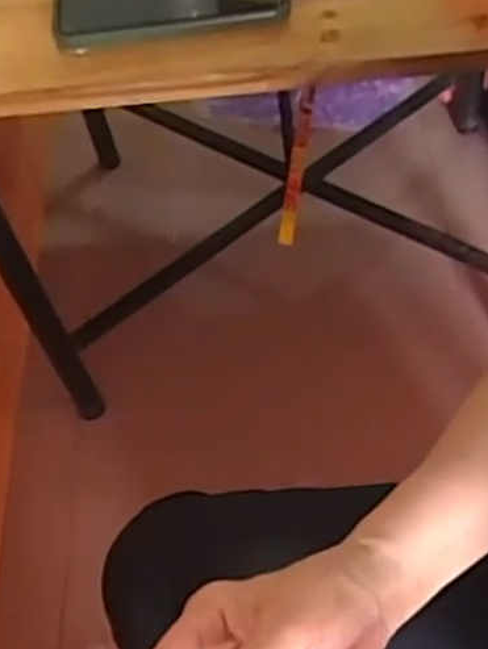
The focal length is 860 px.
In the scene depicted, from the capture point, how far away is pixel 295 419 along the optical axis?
4.743 feet

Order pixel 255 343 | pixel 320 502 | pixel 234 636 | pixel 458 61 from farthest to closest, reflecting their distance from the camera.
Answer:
pixel 255 343 > pixel 320 502 > pixel 458 61 > pixel 234 636

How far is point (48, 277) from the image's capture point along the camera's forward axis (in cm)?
152.3

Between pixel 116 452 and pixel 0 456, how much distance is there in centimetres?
18.3

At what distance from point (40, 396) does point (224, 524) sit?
2.268ft

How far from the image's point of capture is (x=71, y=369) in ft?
4.052

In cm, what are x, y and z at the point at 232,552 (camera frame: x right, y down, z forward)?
(-0.9, 17.5, 65.4)

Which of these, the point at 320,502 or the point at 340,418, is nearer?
the point at 320,502

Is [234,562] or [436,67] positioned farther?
[234,562]

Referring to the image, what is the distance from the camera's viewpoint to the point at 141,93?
0.600m

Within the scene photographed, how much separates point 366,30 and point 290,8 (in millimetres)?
56

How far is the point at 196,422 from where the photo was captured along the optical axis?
4.598 feet

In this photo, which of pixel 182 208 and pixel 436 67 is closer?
pixel 436 67

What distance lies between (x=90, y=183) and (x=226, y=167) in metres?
0.259

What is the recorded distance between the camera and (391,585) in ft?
1.319

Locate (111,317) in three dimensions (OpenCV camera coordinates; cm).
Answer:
(-18.7, -0.9, 123.9)

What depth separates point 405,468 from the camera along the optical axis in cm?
144.5

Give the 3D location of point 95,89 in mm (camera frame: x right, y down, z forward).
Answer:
(-100, -160, 600)

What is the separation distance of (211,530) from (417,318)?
938 millimetres

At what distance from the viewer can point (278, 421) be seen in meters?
1.439

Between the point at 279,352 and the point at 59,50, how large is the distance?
895 mm

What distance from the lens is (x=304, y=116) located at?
884 millimetres

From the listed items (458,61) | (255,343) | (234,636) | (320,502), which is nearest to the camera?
(234,636)
